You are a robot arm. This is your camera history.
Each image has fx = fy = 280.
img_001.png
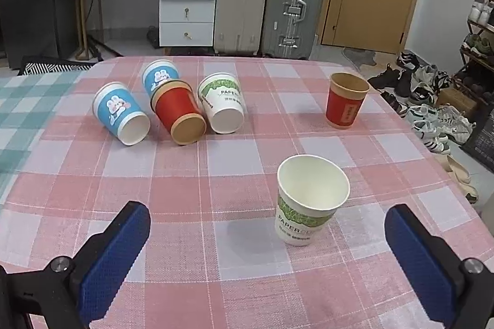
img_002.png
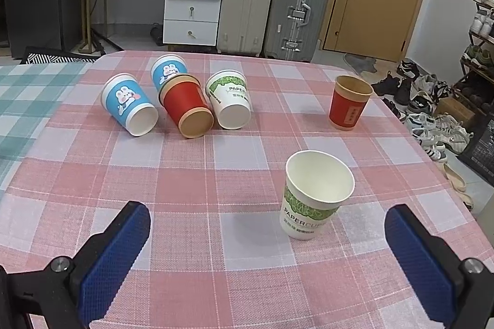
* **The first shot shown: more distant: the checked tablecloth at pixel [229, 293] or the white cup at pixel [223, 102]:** The white cup
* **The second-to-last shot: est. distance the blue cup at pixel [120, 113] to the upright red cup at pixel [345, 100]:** 36.0 cm
